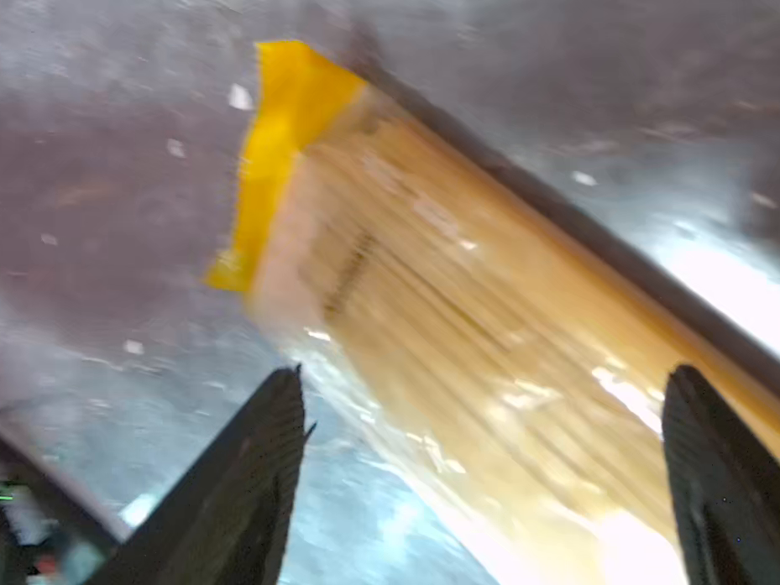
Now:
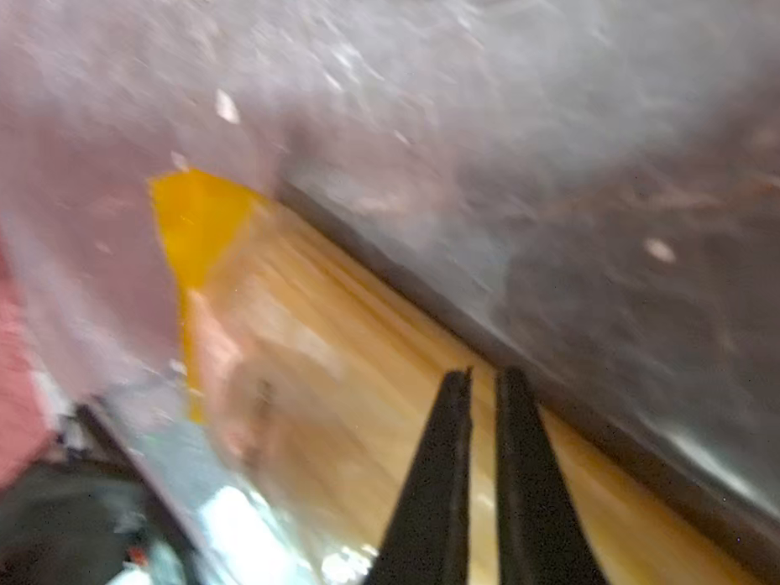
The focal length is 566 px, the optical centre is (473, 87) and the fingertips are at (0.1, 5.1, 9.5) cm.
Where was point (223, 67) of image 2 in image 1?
[242, 65]
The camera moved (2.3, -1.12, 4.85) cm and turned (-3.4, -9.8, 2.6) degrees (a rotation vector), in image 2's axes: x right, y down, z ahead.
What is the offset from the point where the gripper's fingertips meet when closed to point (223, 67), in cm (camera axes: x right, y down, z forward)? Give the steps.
Same point in image 1: (242, 65)
Lens distortion: small
Without the rotation = (242, 65) rotated by (3.4, 9.8, -2.6) degrees = (347, 41)
Shift in x = 347 - 223 = 124 px
Pixels from centre = 347 - 473 = -126 px
Depth = (focal length * move right - pixels from centre * move ahead) / shift = (566 * 2.3 - (-126) * 4.85) / 124 = (1301.8 - (-611.1)) / 124 = 1912.9 / 124 = 15.4 cm
Right of the camera = (x - centre x) * depth / focal length = (223 - 473) * 15.4 / 566 = -6.8 cm
Down from the camera = (y - centre y) * depth / focal length = (67 - 87) * 15.4 / 566 = -0.5 cm
From the fingertips = (right, down, depth) - fingertips = (-6.8, -0.5, 15.4) - (0.1, 5.1, 9.5) = (-6.9, -5.6, 5.9) cm
If I closed now, would that point be between the fingertips? no
